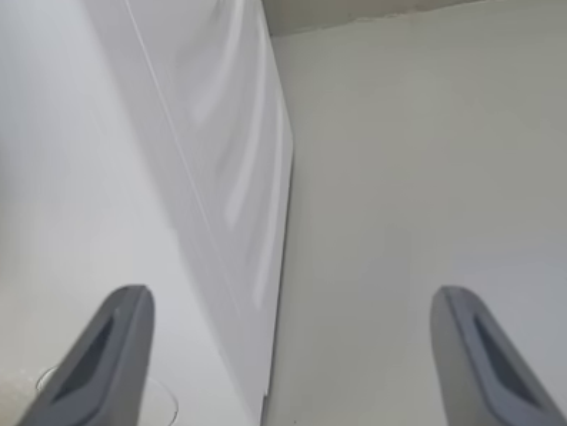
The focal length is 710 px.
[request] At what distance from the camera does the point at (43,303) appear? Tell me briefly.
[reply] Its depth is about 460 mm.
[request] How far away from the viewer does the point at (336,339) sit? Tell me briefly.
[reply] Approximately 637 mm.
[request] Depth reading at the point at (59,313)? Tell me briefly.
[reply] I'd say 467 mm.
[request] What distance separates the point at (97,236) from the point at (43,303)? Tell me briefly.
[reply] My estimate is 80 mm.
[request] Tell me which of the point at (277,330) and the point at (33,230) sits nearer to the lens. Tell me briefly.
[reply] The closer one is the point at (33,230).
